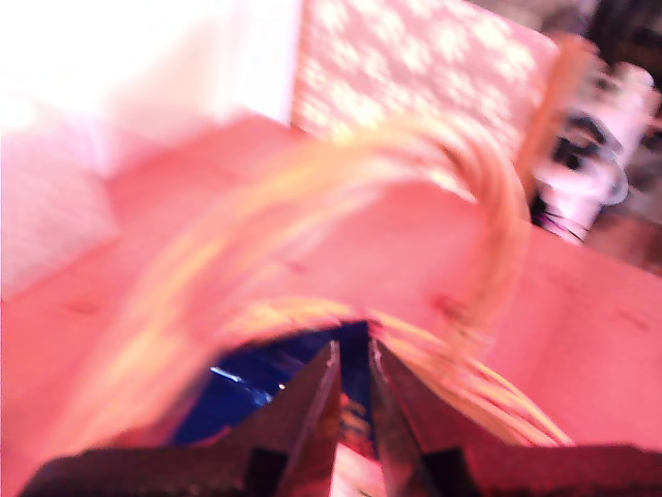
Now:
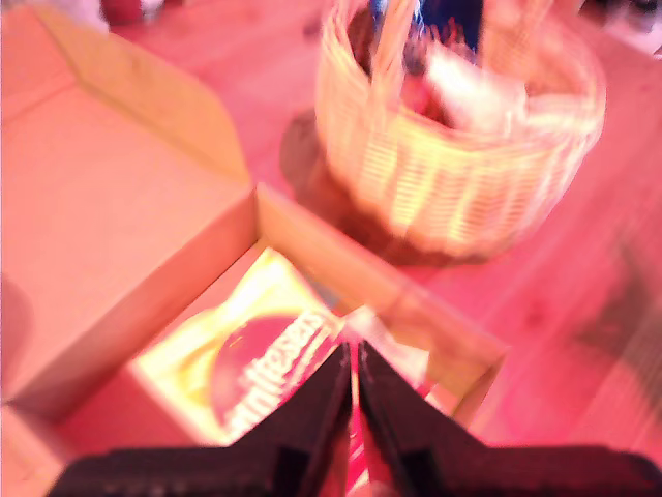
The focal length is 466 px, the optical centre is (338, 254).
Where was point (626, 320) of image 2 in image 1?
out of view
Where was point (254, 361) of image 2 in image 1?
out of view
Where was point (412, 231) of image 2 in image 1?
out of view
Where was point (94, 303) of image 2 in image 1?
out of view
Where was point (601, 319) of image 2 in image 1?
out of view
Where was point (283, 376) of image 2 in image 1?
out of view
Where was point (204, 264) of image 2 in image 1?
out of view
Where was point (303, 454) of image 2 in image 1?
on the gripper
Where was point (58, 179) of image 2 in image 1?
out of view
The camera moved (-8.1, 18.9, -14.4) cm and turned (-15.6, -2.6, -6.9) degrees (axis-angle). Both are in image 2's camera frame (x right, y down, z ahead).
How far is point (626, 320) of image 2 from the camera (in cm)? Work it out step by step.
Same point in image 1: out of view, so can't triangulate
Depth: about 36.2 cm
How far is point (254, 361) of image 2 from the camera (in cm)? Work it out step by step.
Same point in image 1: out of view, so can't triangulate
Depth: about 30.5 cm
